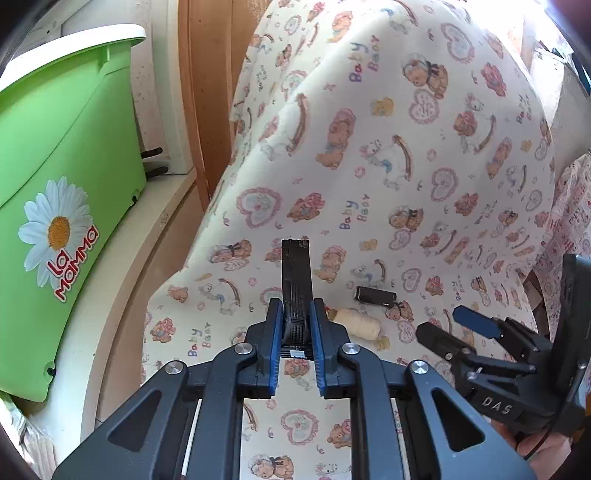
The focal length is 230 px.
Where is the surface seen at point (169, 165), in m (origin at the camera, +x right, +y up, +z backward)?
(-0.215, 0.140, -0.332)

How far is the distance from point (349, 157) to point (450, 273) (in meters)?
0.228

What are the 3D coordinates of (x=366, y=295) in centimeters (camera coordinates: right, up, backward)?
(7.9, -5.3, -23.4)

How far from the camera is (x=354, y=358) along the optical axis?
71mm

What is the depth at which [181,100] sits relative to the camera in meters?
0.264

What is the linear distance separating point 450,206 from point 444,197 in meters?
0.016

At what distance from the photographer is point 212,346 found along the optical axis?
0.198 metres

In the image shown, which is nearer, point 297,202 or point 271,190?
point 271,190

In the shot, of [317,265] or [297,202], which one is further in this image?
[317,265]

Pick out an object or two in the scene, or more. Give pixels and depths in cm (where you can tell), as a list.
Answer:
- green plastic bin (63,166)
- pale ledge (148,259): 26.9 cm
- spool (357,323): 20.8 cm
- long black flat wrapper (296,273): 13.7 cm
- teddy-bear cloth (406,185): 17.1 cm
- wooden post (207,92): 39.5 cm

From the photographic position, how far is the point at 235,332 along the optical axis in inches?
8.30

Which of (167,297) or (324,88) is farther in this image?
(167,297)

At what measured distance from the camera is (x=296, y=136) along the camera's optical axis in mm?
131

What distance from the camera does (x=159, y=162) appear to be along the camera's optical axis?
32.4cm

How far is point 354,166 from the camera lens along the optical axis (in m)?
0.166

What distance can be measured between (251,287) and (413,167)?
0.645 feet

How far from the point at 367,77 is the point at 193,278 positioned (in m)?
0.217

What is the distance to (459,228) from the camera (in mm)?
203
